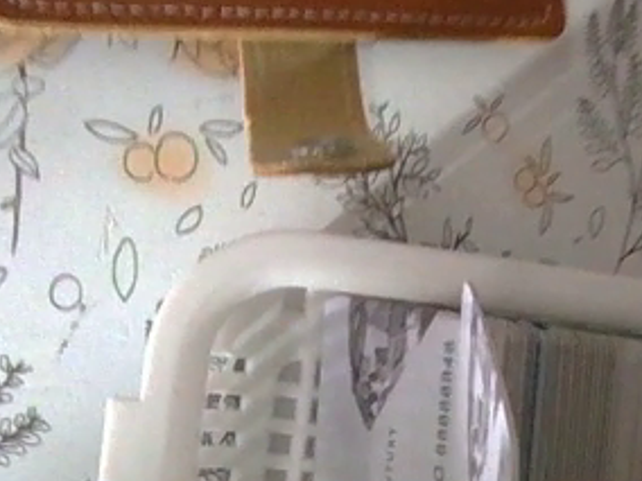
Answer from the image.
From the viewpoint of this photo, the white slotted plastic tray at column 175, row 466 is 13.6 centimeters away.
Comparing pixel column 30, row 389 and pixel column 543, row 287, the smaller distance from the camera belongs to pixel column 543, row 287.
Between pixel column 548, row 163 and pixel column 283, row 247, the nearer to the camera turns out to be pixel column 283, row 247.
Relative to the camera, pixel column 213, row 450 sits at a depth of 17.7 centimeters.
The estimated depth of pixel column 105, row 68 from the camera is 17.5 centimeters.
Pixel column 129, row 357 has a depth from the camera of 17.5 centimeters.
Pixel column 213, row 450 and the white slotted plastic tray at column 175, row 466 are 4.2 centimeters apart.
